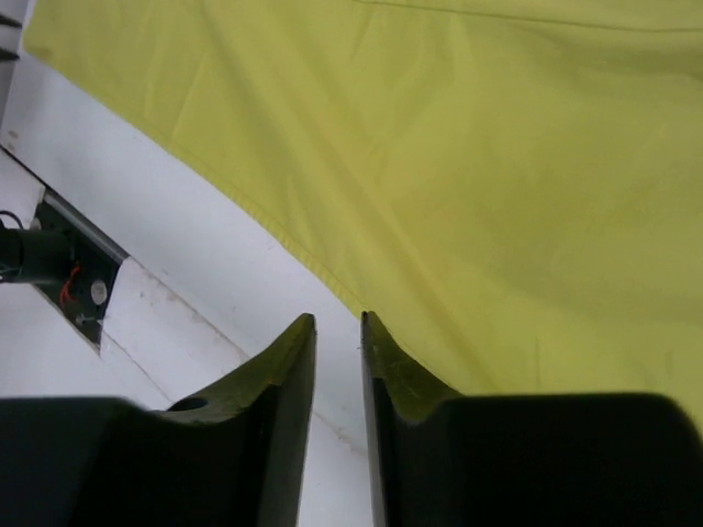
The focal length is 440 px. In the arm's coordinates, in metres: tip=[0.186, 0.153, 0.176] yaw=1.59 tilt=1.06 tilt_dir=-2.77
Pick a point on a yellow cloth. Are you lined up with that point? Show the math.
Yellow cloth: pixel (479, 165)
Spot straight below the gripper: (467, 313)
Offset right in the image ≈ 0.012 m
Offset up in the image ≈ 0.092 m
Image right, in the arm's axes = (cos(yaw), sin(yaw)) = (cos(1.59), sin(1.59)) = (-0.019, 1.000)
Image up, in the arm's axes = (-sin(yaw), cos(yaw)) = (-1.000, -0.019)
Move = offset right × image right + offset up × image up = 0.012 × (-0.019, 1.000) + 0.092 × (-1.000, -0.019) = (-0.092, 0.010) m
Goal = tip + move = (0.186, 0.153) + (-0.092, 0.010) = (0.094, 0.163) m
Distance to move = √((-0.092)² + 0.010²) = 0.093 m
Lined up (within 0.02 m)? 0.093 ≥ 0.02, so no
